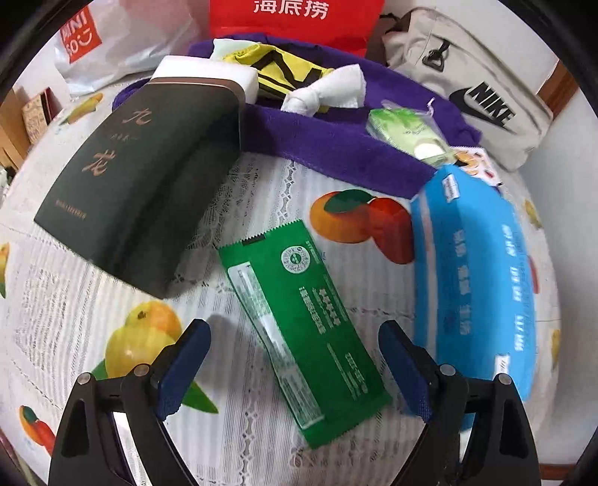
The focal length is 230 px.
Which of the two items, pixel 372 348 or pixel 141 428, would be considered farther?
pixel 372 348

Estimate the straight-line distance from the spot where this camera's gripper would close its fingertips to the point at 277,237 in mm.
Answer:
50

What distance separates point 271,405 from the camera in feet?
0.343

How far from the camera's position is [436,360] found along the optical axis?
0.102 meters

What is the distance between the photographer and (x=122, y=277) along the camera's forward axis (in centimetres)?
6.9

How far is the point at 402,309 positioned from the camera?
13.7 cm

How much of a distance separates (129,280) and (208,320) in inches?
2.03

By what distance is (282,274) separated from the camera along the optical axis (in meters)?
0.131

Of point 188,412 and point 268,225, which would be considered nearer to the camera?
point 188,412

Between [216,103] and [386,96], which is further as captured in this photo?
[386,96]

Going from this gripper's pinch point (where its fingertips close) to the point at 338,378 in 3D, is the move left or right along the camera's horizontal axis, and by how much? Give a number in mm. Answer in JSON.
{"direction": "right", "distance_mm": 24}

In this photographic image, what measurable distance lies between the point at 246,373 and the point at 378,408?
8.1cm

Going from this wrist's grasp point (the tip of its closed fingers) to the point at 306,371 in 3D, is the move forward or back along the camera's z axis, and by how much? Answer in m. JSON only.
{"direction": "back", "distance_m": 0.018}

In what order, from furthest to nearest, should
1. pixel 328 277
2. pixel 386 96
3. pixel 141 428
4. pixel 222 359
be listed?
pixel 386 96, pixel 328 277, pixel 222 359, pixel 141 428

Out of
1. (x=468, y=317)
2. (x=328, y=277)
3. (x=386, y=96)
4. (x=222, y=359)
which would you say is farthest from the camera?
(x=386, y=96)

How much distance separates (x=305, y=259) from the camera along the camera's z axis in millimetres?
136

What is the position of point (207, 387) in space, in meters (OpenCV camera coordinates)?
(-0.047, 0.068, 0.103)

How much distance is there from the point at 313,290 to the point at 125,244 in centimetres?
9.9

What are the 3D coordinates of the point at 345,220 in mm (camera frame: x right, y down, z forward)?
(34, -27, 151)

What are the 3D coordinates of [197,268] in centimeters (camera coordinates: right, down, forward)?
(-5.6, 0.5, 12.4)

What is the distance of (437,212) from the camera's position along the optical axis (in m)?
0.125

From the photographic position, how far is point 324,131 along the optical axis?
0.131m

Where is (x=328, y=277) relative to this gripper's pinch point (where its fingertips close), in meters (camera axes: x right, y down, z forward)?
(0.020, -0.024, 0.004)

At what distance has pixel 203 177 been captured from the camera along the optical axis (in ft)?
0.355

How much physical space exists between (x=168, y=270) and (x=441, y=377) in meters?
0.133

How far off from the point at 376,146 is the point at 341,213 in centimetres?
5.3

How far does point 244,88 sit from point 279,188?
0.244ft
